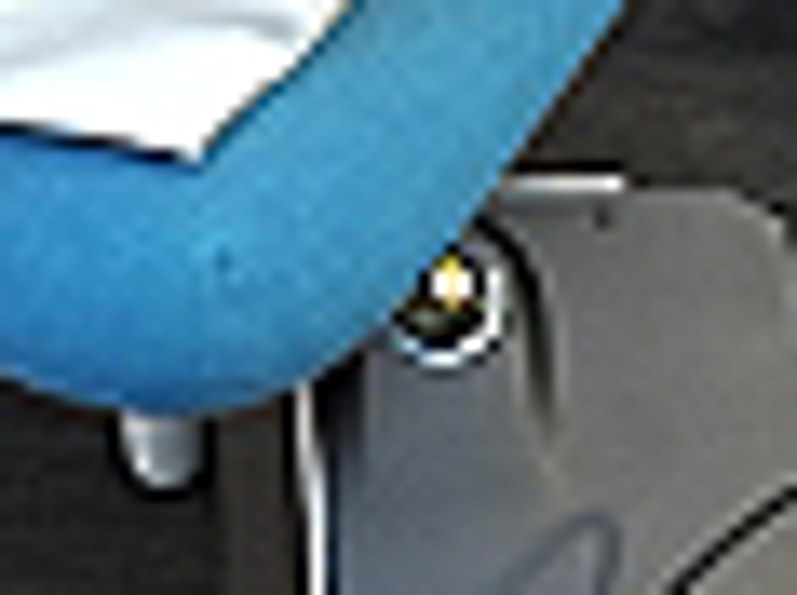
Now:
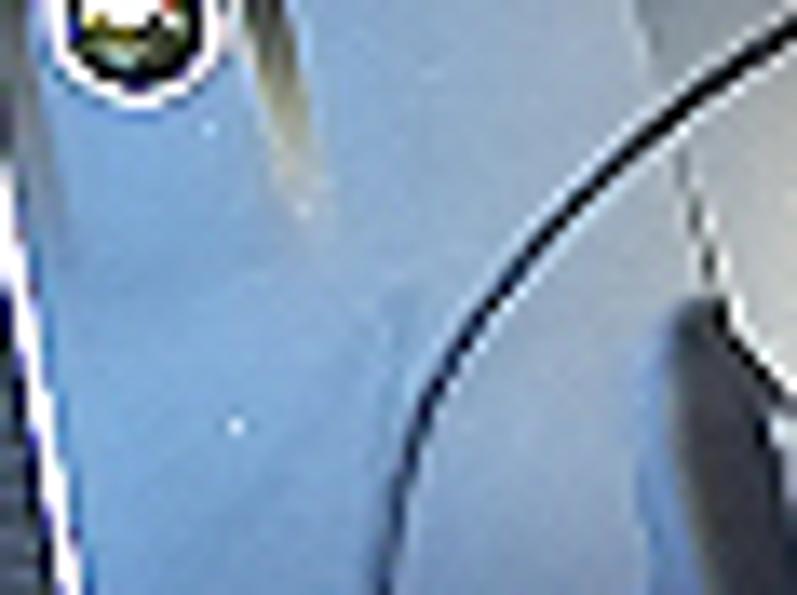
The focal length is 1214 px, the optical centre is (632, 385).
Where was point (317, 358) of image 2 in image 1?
[544, 589]
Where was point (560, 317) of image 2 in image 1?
[736, 580]
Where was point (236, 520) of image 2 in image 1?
out of view
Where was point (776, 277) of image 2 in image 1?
out of view
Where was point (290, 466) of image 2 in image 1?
out of view
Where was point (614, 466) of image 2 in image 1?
out of view
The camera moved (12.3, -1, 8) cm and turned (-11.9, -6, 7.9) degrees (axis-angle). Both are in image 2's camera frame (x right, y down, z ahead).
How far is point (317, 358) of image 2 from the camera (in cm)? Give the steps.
Same point in image 1: (544, 589)
Lens distortion: small
Without the rotation = (544, 589) rotated by (11.9, 6, -7.9) degrees = (683, 337)
Parallax in x = 683 - 317 = 366 px
Pixels from centre = 683 - 632 = 51 px
Depth = (focal length · move right - pixels from centre · move ahead) / parallax = (1214 · 12.3 - 51 · 8) / 366 = (14932.2 - 408) / 366 = 14524.2 / 366 = 39.7 cm
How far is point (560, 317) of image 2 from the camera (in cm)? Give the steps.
Same point in image 1: (736, 580)
Lens distortion: small
Without the rotation = (736, 580) rotated by (11.9, 6, -7.9) degrees = (873, 303)
Parallax in x = 873 - 560 = 313 px
Pixels from centre = 873 - 632 = 241 px
Depth = (focal length · move right - pixels from centre · move ahead) / parallax = (1214 · 12.3 - 241 · 8) / 313 = (14932.2 - 1928) / 313 = 13004.2 / 313 = 41.5 cm
